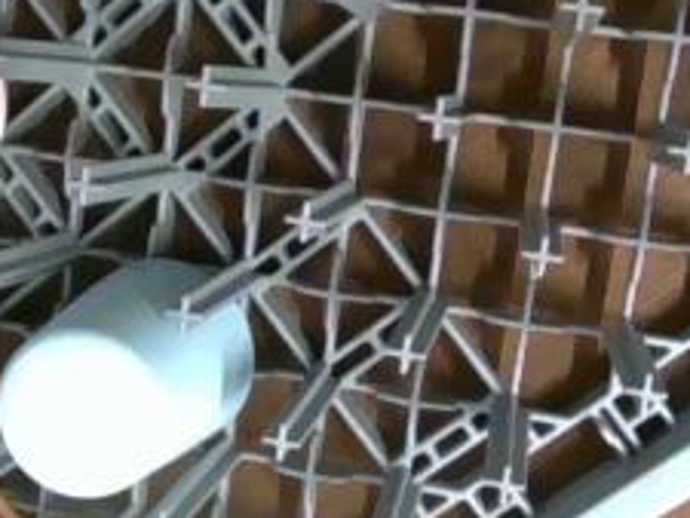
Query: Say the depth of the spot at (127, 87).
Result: 15.8 inches
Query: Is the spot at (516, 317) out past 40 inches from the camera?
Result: no
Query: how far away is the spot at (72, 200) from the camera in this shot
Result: 16.2 inches
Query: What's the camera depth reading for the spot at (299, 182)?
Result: 15.7 inches
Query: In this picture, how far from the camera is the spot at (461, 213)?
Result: 15.2 inches
